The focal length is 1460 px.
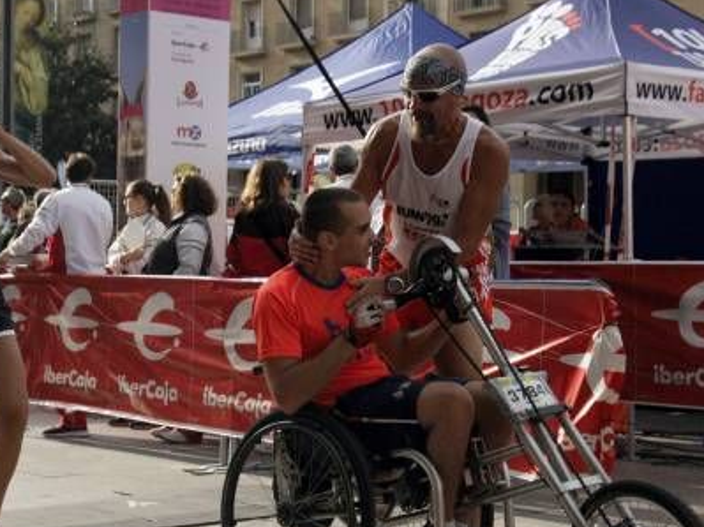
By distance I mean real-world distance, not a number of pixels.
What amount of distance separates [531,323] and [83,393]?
3383mm

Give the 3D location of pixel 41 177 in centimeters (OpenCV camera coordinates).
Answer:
(-122, -34, 569)

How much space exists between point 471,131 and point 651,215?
31.4 ft

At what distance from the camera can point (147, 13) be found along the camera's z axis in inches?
512

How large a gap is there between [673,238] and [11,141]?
374 inches

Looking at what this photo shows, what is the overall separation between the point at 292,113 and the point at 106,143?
47321 mm

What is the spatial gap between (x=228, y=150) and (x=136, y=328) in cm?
601

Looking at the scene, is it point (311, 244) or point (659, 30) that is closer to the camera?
point (311, 244)

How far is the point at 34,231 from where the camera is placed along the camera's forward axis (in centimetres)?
985

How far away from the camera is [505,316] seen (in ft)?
24.9

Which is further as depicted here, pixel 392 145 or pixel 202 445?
pixel 202 445

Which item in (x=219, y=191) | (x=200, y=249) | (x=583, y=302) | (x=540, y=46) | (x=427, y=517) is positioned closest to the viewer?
(x=427, y=517)

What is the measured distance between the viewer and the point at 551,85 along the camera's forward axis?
10.2 m

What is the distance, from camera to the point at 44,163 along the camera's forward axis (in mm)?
5747

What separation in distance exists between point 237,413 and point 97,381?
1.52 meters

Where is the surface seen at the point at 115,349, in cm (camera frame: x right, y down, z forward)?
(-151, 55, 925)

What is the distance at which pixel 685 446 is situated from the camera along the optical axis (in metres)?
9.55

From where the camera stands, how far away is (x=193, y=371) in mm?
8609

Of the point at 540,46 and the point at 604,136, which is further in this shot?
the point at 604,136

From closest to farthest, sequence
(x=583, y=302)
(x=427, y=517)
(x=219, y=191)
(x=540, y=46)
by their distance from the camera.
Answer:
(x=427, y=517) → (x=583, y=302) → (x=540, y=46) → (x=219, y=191)

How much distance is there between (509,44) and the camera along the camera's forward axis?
11.4 m

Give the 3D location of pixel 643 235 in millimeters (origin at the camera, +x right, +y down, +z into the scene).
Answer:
(2826, -272, 14256)

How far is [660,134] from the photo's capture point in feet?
43.6
